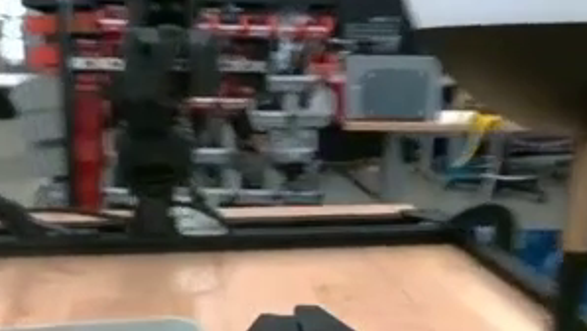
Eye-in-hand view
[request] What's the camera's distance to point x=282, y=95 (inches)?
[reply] 93.1 in
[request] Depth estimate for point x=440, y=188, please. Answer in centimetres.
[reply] 442.4 cm
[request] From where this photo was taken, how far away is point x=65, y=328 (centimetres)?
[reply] 36.4 cm
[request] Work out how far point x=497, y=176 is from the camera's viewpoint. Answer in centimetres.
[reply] 440.9 cm
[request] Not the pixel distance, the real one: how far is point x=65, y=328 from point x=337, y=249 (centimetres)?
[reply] 44.3 cm
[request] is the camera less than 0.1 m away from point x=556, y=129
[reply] no
